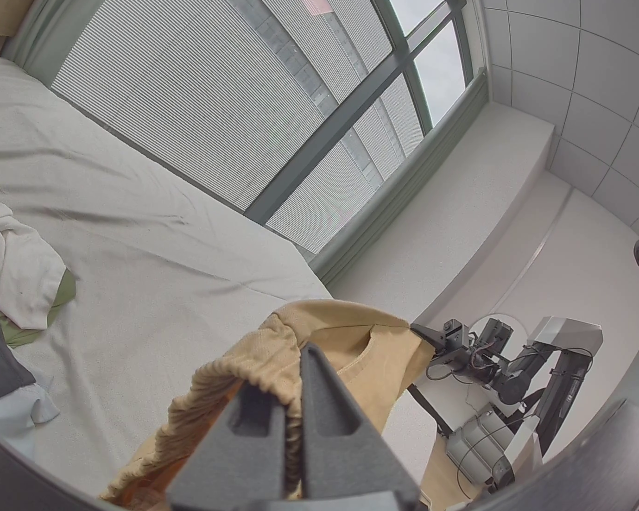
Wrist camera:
Q: In this picture, how far from the camera is the point at (213, 272)?
Options: 640 mm | 419 mm | 977 mm | 275 mm
A: 640 mm
Q: For this image, determine the depth of the point at (231, 142).
Options: 1166 mm | 550 mm | 122 mm | 259 mm
A: 1166 mm
Q: Say the depth of the point at (345, 117).
Options: 2806 mm | 1372 mm
A: 1372 mm
Q: At what distance from the camera does the point at (484, 208) appear?
Options: 294 mm | 1825 mm | 540 mm | 993 mm
A: 1825 mm
Q: From this vantage point, how far off is the point at (135, 322)?
Options: 327 mm | 170 mm | 629 mm | 88 mm
A: 327 mm
Q: What's the distance from my viewpoint to the point at (193, 11)?
Options: 622 mm | 1295 mm | 299 mm | 2696 mm
A: 622 mm
Q: Depth reading at the point at (90, 112)?
Options: 917 mm | 299 mm | 435 mm | 632 mm
A: 632 mm
Q: I'm wondering how far the point at (90, 112) is from the point at (193, 11).
Options: 312 mm | 658 mm
A: 658 mm
